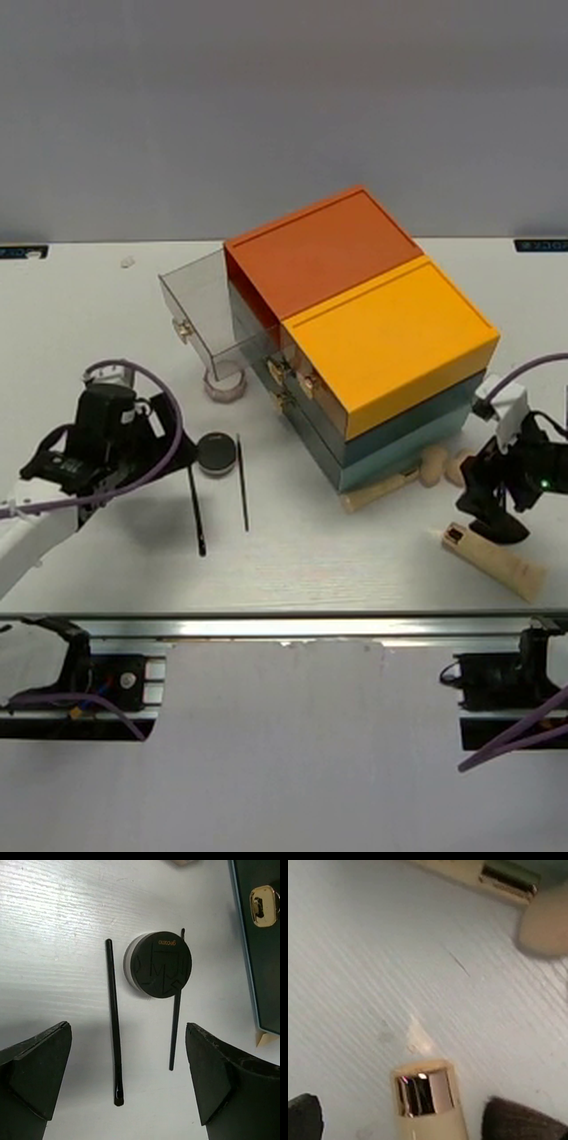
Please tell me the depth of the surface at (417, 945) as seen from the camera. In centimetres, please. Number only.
27.6
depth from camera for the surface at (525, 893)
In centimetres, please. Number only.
25.8
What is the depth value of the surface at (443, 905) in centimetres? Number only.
27.5
